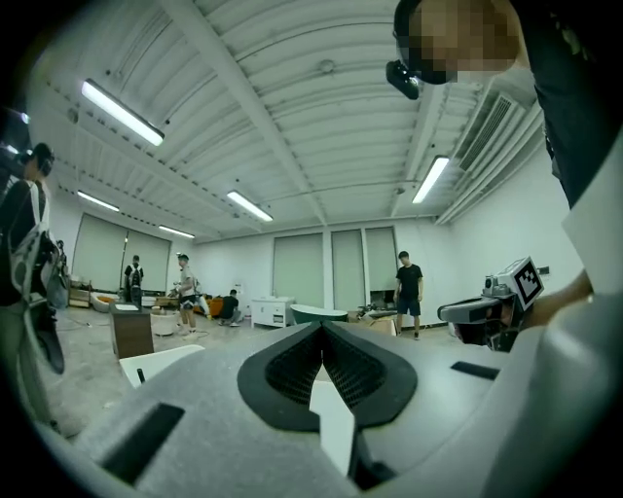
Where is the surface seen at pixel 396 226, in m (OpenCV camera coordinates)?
(2.061, -0.571, 3.451)

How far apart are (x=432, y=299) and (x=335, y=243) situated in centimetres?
279.8

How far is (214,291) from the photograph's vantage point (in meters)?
4.47

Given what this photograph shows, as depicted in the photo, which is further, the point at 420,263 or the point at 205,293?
the point at 205,293

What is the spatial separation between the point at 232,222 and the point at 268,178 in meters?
2.36

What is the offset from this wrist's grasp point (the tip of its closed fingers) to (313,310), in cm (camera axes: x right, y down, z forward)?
(-4.7, 132.6, 298.7)

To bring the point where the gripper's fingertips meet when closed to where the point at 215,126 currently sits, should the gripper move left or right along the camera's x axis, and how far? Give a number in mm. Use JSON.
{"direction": "left", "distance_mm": 1180}

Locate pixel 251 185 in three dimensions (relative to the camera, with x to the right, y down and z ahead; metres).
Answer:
(-1.161, -1.150, 2.422)

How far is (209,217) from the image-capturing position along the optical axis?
353.6 cm

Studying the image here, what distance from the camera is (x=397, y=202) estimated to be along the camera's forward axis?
105.51 inches

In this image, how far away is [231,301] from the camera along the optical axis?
3.47 metres

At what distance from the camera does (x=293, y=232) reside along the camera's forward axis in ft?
13.83

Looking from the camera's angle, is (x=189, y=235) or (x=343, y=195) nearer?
(x=343, y=195)

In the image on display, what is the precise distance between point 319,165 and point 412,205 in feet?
7.94

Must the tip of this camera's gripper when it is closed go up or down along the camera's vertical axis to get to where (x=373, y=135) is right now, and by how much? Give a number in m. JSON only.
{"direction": "up", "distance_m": 1.452}

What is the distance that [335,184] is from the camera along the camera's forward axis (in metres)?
2.50

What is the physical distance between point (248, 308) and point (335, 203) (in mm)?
3760

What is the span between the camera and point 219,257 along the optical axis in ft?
15.48

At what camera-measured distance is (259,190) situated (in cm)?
257.9

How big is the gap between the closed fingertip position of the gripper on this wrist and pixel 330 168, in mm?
2400

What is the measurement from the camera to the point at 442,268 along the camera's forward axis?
2.90 meters

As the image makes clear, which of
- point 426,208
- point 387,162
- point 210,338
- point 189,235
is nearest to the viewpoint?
point 387,162

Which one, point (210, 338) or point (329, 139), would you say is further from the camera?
point (210, 338)

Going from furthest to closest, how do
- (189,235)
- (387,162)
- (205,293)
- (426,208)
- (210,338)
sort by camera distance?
1. (205,293)
2. (189,235)
3. (426,208)
4. (210,338)
5. (387,162)

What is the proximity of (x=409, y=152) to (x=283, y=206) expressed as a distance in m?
2.60

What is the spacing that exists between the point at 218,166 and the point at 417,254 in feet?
14.51

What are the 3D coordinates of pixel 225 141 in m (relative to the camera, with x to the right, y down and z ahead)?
(-1.154, -1.372, 1.458)
